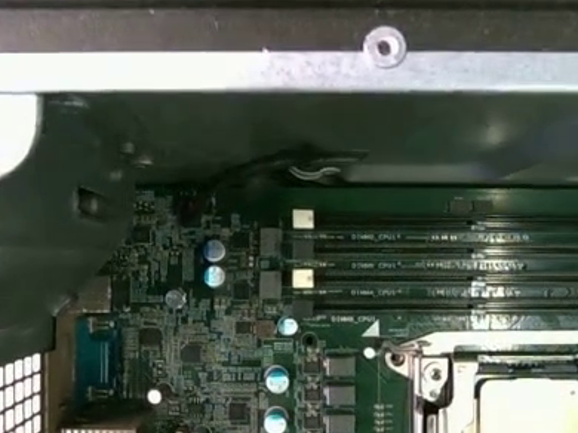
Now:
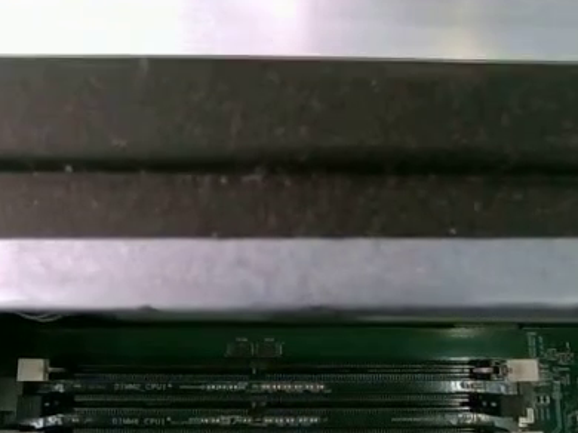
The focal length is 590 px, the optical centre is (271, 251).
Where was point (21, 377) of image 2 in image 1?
[296, 223]
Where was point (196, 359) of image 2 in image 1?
[420, 214]
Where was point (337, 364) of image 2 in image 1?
[539, 218]
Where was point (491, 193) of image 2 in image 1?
moved
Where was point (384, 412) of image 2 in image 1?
out of view
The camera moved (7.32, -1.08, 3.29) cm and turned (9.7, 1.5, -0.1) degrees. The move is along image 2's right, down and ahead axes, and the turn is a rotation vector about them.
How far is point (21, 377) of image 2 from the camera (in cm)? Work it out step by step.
Same point in image 1: (296, 223)
Lens distortion: small
Corrected for the turn = (296, 223) rotated by (-9.7, -1.5, 0.1) degrees = (281, 323)
Disparity in x = 281 - 21 = 260 px
Pixels from centre = 281 - 271 = 10 px
Depth = (focal length * move right - pixels from centre * move ahead) / disparity = (590 * 7.32 - 10 * 3.29) / 260 = (4318.8 - 32.9) / 260 = 4285.9 / 260 = 16.5 cm
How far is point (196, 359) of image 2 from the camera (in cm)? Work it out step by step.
Same point in image 1: (420, 214)
Lens distortion: small
Corrected for the turn = (420, 214) rotated by (-9.7, -1.5, 0.1) degrees = (404, 314)
Disparity in x = 404 - 196 = 208 px
Pixels from centre = 404 - 271 = 133 px
Depth = (focal length * move right - pixels from centre * move ahead) / disparity = (590 * 7.32 - 133 * 3.29) / 208 = (4318.8 - 437.57) / 208 = 3881.23 / 208 = 18.7 cm
